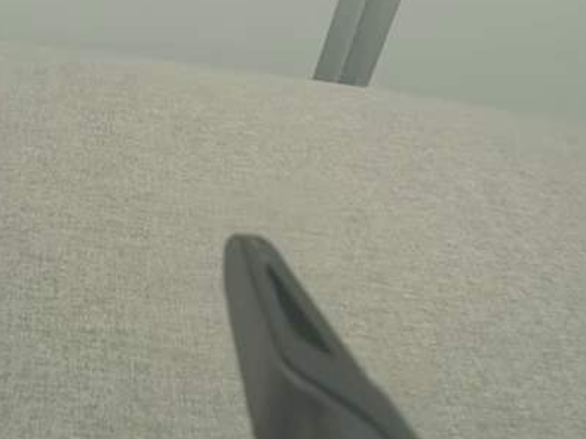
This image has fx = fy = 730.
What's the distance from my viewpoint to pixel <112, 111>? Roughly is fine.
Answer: ~15 inches.
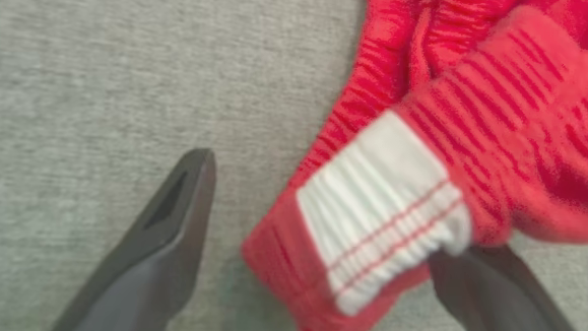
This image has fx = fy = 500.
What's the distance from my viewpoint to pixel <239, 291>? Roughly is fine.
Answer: ~4 inches.
